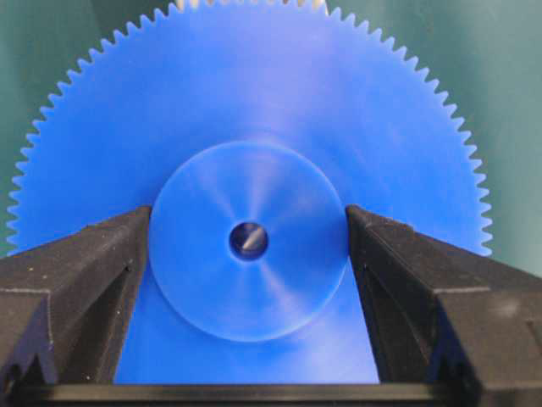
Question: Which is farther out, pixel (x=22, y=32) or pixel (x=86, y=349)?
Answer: pixel (x=22, y=32)

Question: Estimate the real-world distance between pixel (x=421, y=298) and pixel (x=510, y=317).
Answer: roughly 18 mm

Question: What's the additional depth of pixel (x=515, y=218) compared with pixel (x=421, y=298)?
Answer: roughly 129 mm

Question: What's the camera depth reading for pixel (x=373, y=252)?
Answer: roughly 136 mm

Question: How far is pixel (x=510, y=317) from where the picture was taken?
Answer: roughly 90 mm

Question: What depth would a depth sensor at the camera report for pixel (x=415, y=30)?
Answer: roughly 220 mm

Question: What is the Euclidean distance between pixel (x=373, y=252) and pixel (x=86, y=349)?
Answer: roughly 73 mm

